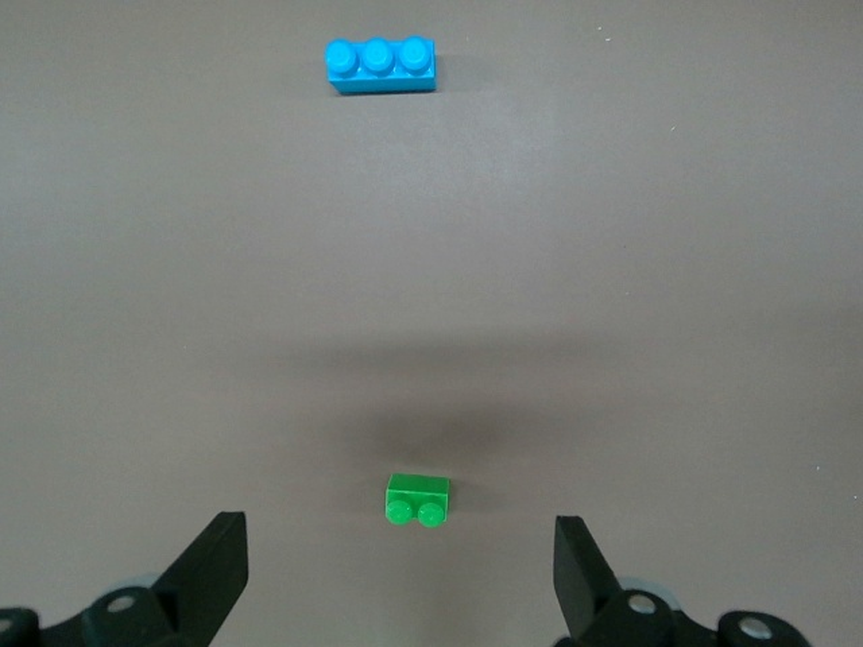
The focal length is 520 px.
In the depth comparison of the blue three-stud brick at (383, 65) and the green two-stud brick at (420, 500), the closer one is the blue three-stud brick.
